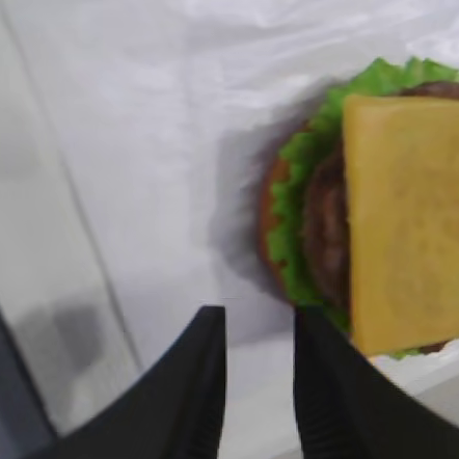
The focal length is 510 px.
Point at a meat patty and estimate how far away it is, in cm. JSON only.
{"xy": [324, 212], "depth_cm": 15.9}
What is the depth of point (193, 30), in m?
0.174
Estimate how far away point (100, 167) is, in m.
0.174
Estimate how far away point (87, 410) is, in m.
0.188
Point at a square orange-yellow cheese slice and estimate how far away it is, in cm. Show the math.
Position in the image: (454, 181)
Edge pixels: (453, 101), (453, 338)
Size in the image = 338 - 101 = 237 px
Real size ≈ 8.0 cm
Distance from the camera = focal length * real size / size in the image = 510 * 8.0 / 237 = 17.2 cm
